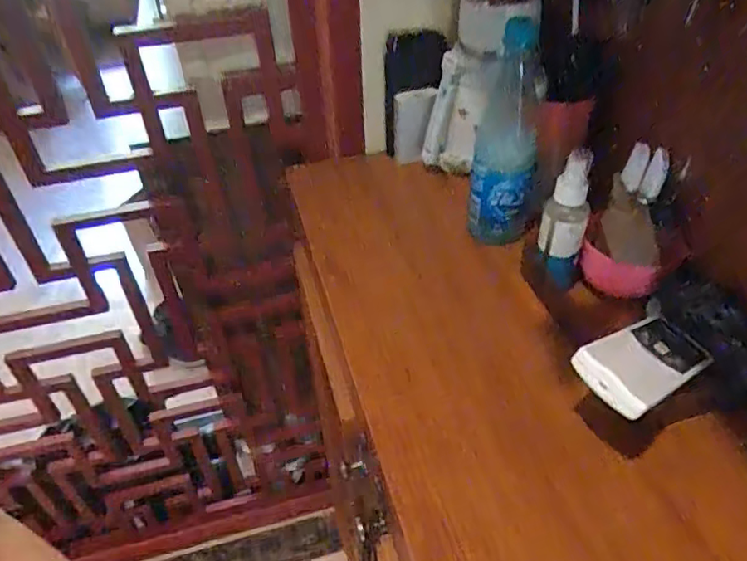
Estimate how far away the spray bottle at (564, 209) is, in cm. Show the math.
Opposite edges: (585, 147), (554, 284)
Actual size ≈ 13.1 cm
Size in the image = √((585 - 554)² + (284 - 147)²) = 140 px
Focal length ≈ 570 px
Depth = focal length × actual size / size in the image = 570 × 13.1 / 140 = 53.3 cm
